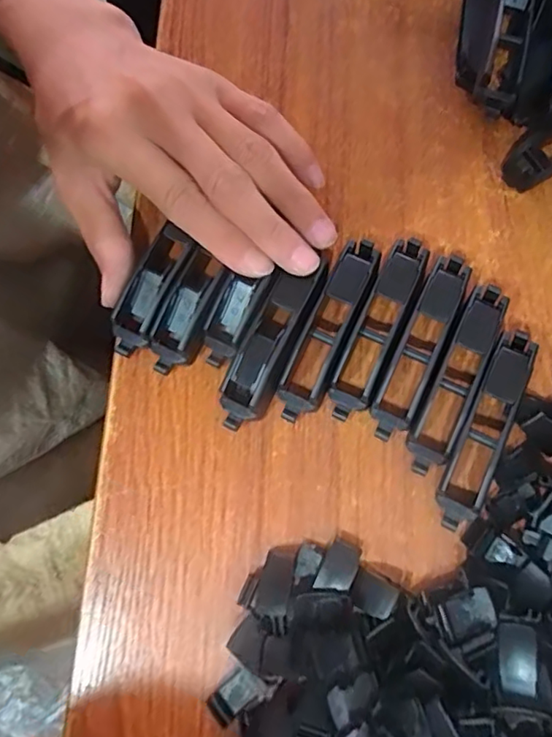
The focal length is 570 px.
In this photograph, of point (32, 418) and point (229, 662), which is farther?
point (32, 418)

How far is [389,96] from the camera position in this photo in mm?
245

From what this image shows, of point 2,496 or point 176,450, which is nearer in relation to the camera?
point 176,450

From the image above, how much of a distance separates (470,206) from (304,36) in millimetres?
119

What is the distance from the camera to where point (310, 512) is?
0.234 meters

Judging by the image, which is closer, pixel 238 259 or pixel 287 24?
pixel 238 259

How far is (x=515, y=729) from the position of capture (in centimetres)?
19.1

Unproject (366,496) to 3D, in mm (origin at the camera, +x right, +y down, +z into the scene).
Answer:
(37, 47, 231)

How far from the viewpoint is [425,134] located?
0.783ft

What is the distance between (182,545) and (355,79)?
0.213m

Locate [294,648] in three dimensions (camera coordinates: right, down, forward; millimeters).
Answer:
(10, 96, 225)

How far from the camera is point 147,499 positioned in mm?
247

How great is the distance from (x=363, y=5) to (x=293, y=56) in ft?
0.144

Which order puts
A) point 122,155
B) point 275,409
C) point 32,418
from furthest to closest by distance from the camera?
point 32,418
point 275,409
point 122,155

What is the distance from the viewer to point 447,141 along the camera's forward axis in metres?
0.236

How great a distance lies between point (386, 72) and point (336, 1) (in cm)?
4.7

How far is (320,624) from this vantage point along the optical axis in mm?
226

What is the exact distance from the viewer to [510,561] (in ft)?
0.689

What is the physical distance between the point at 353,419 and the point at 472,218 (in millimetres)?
100

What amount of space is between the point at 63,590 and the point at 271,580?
0.141 m

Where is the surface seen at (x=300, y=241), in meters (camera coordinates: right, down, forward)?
(0.010, -0.051, 0.222)

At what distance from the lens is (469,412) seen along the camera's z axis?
210 millimetres

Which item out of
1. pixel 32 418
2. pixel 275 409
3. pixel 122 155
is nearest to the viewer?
pixel 122 155
